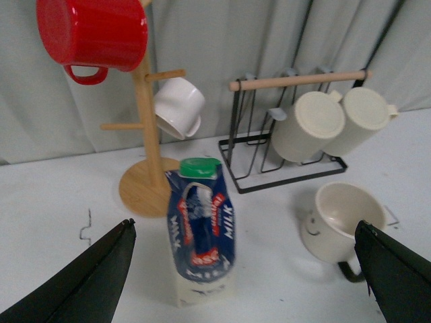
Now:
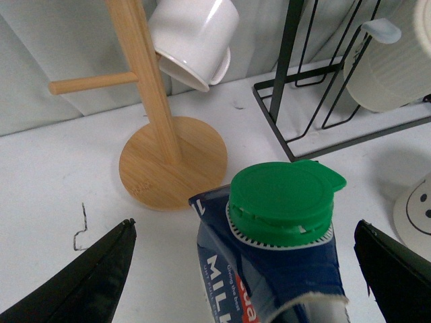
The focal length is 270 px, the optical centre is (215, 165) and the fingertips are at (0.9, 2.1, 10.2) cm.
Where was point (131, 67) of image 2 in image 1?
[141, 120]
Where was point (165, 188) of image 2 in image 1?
[149, 202]
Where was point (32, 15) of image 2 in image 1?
[87, 89]
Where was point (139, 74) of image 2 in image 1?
[145, 125]
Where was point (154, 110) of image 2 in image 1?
[150, 148]
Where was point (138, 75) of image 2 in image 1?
[144, 125]
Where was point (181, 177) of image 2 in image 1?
[161, 195]
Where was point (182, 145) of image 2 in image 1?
[164, 175]
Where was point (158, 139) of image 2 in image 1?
[149, 169]
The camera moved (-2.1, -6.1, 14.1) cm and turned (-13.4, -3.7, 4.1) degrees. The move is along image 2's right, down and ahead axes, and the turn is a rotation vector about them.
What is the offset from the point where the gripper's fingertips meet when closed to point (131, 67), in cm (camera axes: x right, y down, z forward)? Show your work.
Same point in image 1: (141, 120)
Lens distortion: small
With the camera's turn undone = (141, 120) rotated by (13.4, 3.7, -4.1) degrees = (150, 58)
Parallax in x = 150 - 131 = 19 px
Pixels from centre = 150 - 215 = -65 px
Depth = (focal length * move right - pixels from centre * move ahead) / parallax = (270 * (-2.1) - (-65) * 14.1) / 19 = (-567 - (-916.5)) / 19 = 349.5 / 19 = 18.4 cm
Right of the camera = (x - centre x) * depth / focal length = (131 - 215) * 18.4 / 270 = -5.7 cm
Down from the camera = (y - centre y) * depth / focal length = (67 - 165) * 18.4 / 270 = -6.7 cm
Offset = (right, down, depth) - fingertips = (-5.7, -6.7, 18.4) - (0.9, 2.1, 10.2) = (-6.6, -8.8, 8.2) cm
Between the fingers? no
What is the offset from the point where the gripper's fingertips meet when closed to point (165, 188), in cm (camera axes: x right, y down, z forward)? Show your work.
Same point in image 1: (149, 202)
Lens distortion: small
With the camera's turn undone = (149, 202) rotated by (13.4, 3.7, -4.1) degrees = (168, 142)
Parallax in y = 142 - 188 = -46 px
Pixels from centre = 142 - 165 = -23 px
Depth = (focal length * move down - pixels from centre * move ahead) / parallax = (270 * (-6.1) - (-23) * 14.1) / (-46) = (-1647 - (-324.3)) / (-46) = -1322.7 / (-46) = 28.8 cm
Right of the camera = (x - centre x) * depth / focal length = (165 - 215) * 28.8 / 270 = -5.3 cm
Down from the camera = (y - centre y) * depth / focal length = (188 - 165) * 28.8 / 270 = 2.5 cm
Offset = (right, down, depth) - fingertips = (-5.3, 2.5, 28.8) - (0.9, 2.1, 10.2) = (-6.2, 0.4, 18.6) cm
Between the fingers? no
